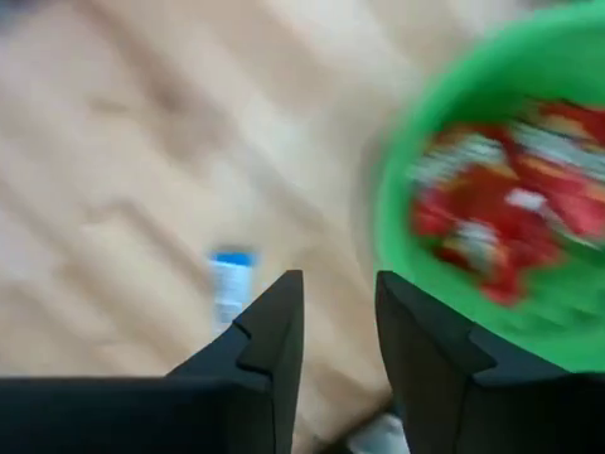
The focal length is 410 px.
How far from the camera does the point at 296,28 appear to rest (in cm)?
28.1

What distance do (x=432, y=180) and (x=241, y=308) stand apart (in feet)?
0.583

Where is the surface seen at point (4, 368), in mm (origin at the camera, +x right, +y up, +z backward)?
(-277, -132, -385)

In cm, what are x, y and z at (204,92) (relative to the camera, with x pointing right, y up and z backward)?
(-7.1, 9.7, -29.8)

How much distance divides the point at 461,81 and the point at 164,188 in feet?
0.779

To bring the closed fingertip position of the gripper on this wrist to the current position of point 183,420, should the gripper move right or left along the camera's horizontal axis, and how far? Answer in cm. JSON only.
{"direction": "left", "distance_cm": 2.3}

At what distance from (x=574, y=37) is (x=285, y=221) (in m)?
0.213

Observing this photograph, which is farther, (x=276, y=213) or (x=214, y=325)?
(x=214, y=325)

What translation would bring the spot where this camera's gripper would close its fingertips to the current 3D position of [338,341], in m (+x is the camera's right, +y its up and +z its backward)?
(0.018, -0.078, -0.237)

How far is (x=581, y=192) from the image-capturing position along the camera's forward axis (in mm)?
207

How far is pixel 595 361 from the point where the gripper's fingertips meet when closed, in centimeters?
16.0

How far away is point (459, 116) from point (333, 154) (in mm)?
94

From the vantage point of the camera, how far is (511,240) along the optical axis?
0.756 ft

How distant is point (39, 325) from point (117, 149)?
0.182 meters

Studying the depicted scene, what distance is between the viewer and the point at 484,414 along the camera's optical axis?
5.3cm

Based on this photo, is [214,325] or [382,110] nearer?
[382,110]

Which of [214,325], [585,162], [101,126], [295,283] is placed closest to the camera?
[295,283]

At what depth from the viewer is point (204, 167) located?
0.314m

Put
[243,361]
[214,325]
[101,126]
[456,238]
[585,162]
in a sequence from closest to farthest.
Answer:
[243,361] → [585,162] → [456,238] → [101,126] → [214,325]

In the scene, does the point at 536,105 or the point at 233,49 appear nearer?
the point at 536,105

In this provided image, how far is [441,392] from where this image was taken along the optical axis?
6.6 cm

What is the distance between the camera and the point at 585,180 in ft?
0.675

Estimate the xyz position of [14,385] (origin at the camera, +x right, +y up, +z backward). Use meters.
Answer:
(-0.026, -0.014, -0.038)

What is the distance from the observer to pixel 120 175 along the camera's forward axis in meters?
0.322

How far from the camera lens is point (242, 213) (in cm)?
32.2

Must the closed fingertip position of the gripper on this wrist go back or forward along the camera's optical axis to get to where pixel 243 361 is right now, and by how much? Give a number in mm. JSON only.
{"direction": "back", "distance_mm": 46}

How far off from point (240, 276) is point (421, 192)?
151mm
